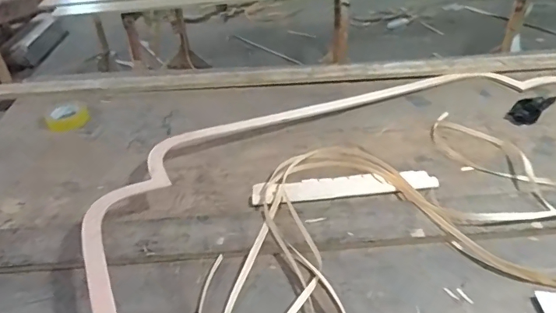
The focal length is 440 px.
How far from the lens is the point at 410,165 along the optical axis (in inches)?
42.34

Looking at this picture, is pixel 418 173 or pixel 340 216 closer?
pixel 340 216

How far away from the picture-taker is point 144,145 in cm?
121.9

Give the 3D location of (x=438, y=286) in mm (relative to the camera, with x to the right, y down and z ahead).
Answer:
(287, 231, 793)

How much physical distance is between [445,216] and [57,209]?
0.862m

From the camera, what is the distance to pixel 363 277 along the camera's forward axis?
32.08 inches

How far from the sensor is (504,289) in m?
0.775

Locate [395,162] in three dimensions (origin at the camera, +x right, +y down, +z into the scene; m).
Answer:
(0.288, 0.014, 1.093)

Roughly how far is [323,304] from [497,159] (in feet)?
1.988

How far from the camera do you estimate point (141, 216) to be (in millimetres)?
1002

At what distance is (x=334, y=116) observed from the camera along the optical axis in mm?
1265

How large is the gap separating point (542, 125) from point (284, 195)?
757 millimetres

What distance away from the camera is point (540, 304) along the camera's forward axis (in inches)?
29.46

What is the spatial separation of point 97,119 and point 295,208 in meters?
0.768

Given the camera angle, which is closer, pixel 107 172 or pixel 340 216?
pixel 340 216

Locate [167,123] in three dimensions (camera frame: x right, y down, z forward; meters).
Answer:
(-0.319, -0.096, 1.287)

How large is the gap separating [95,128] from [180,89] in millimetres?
290

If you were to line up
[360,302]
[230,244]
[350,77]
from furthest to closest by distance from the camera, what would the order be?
[350,77], [230,244], [360,302]

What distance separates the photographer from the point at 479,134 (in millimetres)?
1186

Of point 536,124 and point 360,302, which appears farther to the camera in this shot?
point 536,124

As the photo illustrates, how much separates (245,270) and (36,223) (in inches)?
20.18

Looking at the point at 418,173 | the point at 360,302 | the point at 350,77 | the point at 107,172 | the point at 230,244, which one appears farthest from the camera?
the point at 350,77

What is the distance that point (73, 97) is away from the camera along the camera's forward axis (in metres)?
1.555
